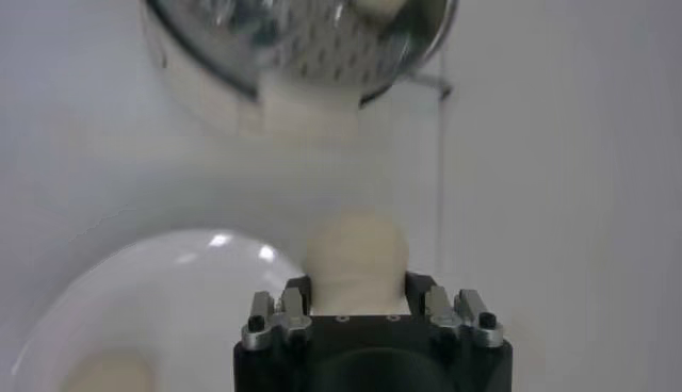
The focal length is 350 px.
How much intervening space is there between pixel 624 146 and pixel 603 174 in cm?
12.0

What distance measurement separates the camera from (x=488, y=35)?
0.668 meters

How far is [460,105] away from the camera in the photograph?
62.1 cm

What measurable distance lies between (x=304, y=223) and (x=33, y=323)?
0.299 m

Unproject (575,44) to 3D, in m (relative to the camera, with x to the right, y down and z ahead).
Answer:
(0.527, -0.360, 0.788)

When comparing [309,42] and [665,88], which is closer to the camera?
[309,42]

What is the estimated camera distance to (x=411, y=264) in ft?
1.788

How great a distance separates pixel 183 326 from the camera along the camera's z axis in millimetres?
394

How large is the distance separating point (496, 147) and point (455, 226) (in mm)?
182

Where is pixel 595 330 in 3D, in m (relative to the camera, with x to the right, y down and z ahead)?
(0.529, 0.270, 0.731)

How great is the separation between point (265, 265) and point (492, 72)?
1.815 ft

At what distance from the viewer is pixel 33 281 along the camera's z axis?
0.344 metres

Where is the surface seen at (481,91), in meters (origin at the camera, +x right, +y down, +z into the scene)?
(0.254, -0.207, 0.647)

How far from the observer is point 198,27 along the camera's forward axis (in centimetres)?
25.8

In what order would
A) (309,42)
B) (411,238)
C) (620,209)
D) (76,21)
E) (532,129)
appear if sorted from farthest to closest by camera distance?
(620,209) → (532,129) → (411,238) → (76,21) → (309,42)

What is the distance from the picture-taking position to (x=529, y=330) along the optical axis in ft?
2.116

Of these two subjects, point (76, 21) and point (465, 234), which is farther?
point (465, 234)

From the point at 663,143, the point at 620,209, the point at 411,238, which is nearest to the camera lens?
the point at 411,238

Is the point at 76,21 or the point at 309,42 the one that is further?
the point at 76,21

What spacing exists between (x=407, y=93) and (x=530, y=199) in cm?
32.6

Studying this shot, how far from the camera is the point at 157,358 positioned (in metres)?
0.380

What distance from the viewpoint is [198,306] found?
0.402m

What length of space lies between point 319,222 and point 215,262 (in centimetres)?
14.5
